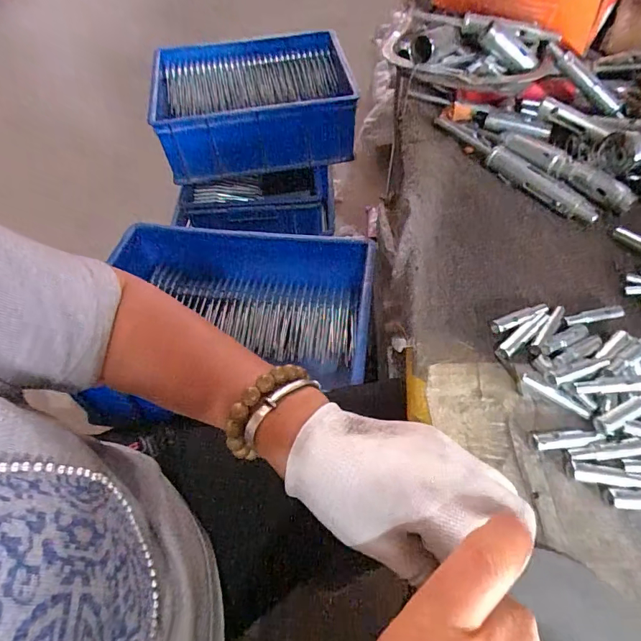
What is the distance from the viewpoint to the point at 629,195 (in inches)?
16.15

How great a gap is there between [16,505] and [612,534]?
343 mm

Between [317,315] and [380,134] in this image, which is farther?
[380,134]

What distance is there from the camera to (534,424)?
0.305 meters

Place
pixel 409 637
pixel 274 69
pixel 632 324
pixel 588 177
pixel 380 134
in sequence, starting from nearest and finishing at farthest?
pixel 409 637 < pixel 632 324 < pixel 588 177 < pixel 274 69 < pixel 380 134

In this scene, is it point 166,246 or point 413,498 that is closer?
point 413,498

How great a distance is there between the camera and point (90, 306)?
0.309 meters

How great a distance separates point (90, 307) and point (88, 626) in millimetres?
196

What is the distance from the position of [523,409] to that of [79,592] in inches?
11.83

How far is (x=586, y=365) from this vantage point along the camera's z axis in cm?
31.0

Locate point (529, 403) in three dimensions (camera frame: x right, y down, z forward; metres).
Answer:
(0.153, 0.061, 0.312)

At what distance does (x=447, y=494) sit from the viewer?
21.2 centimetres

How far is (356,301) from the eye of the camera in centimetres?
68.8

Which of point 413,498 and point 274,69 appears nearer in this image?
point 413,498

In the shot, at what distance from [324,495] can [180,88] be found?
37.59 inches

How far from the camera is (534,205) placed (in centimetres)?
43.1

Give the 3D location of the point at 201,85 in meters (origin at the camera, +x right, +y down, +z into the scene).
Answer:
(-0.252, -0.498, 0.904)

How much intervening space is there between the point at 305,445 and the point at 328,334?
0.477 meters

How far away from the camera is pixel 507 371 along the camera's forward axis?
32.2 centimetres

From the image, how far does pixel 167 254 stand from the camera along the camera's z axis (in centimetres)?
69.5

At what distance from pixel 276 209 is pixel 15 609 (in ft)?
2.622

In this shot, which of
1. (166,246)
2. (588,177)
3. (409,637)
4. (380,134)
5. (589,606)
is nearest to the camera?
(409,637)

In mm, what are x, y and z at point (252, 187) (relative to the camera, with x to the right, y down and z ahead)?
(-148, -288, 926)
